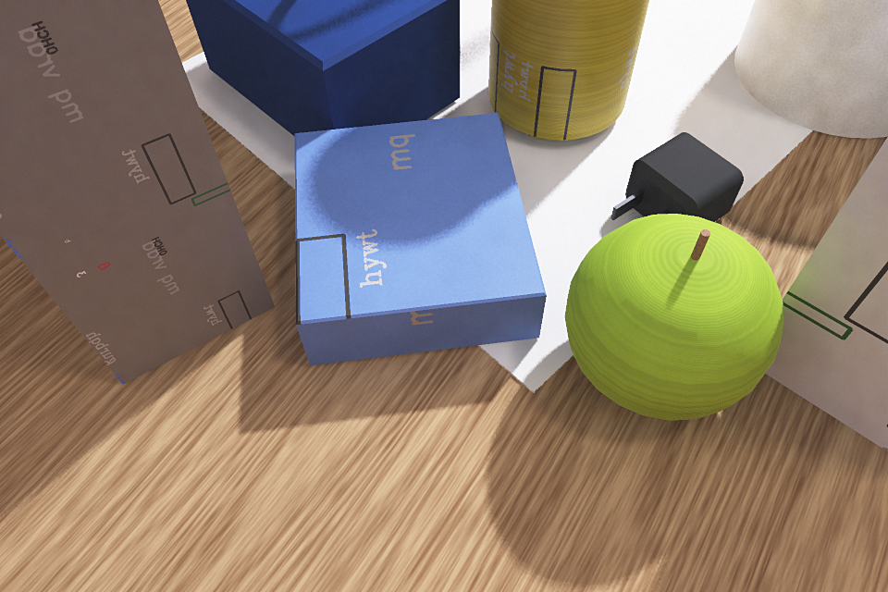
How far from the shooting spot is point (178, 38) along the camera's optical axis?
14.03 inches

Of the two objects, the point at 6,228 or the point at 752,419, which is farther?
the point at 752,419

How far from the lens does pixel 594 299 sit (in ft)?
0.66

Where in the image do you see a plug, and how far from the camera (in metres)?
[682,181], 0.257 metres

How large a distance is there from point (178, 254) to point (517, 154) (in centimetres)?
15.0

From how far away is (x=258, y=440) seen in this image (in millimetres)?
228

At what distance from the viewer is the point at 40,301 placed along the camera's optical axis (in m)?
0.26

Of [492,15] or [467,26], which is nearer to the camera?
[492,15]

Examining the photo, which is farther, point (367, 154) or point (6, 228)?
point (367, 154)

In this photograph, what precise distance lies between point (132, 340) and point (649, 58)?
262 millimetres

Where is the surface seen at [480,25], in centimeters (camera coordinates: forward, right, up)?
(35.6, 1.9, 13.7)

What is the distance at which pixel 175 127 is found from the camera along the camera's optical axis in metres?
0.18

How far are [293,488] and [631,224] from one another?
13.2cm

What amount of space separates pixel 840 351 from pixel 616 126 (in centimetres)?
14.3

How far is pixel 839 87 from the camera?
28.7 cm

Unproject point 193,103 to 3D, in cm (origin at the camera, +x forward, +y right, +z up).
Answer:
(18.1, -6.5, 5.0)

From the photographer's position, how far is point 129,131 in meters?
0.18

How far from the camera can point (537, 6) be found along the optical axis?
25.2cm
